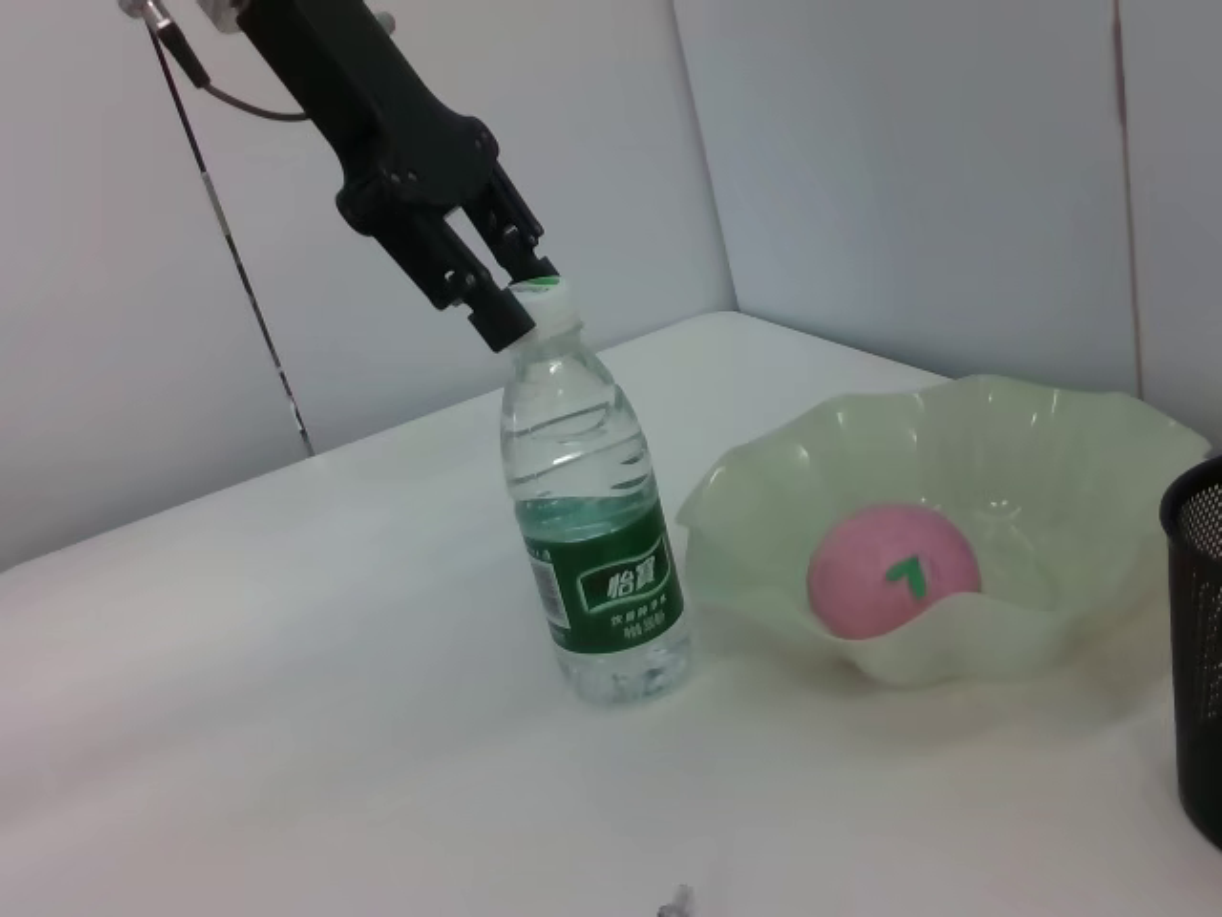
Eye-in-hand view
> Fingers open to 4 in. Is the bottle too wide for them? (Y/N)
N
> Take the bottle as the reference point: in the frame, is the white cap at column 545, row 297 up or down from it?
up
> If the bottle stays put, which way does the pale green fruit plate at column 1051, row 476 go to reach it, right or left?
left
> The white cap at column 545, row 297 stays put; if you carried the pale green fruit plate at column 1051, row 476 there, would you move it right or left across the image?
left
> For moving the pale green fruit plate at column 1051, row 476 to the white cap at column 545, row 297, state the direction in the image: up or down.
up
